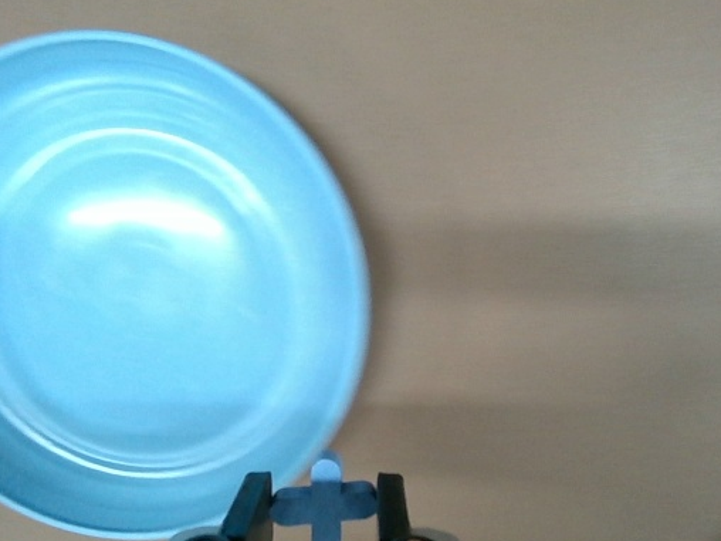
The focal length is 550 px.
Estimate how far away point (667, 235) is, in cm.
22.4
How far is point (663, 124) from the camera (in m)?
0.22
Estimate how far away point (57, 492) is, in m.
0.24
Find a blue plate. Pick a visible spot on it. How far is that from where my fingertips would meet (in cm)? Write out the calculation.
Where the fingertips would meet: at (322, 525), depth: about 16.4 cm
Blue plate: at (132, 274), depth: about 23.1 cm
Ahead = object depth - fingertip depth = 23.1 - 16.4 = 6.7 cm
Right of the fingertips: about -8.4 cm
Down from the fingertips: about -8.0 cm
Distance = sqrt(ahead^2 + right^2 + down^2) = sqrt(6.7^2 + (-8.4)^2 + (-8.0)^2) = 13.4 cm
